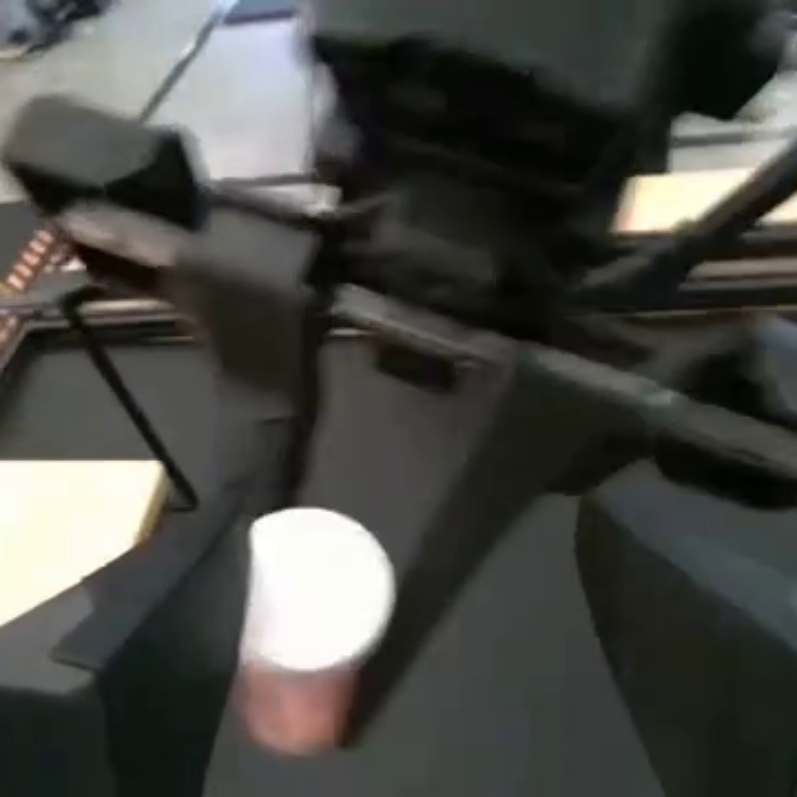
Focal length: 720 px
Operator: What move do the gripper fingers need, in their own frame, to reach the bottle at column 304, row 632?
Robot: left 1.7 cm, down 0.8 cm and back 1.4 cm
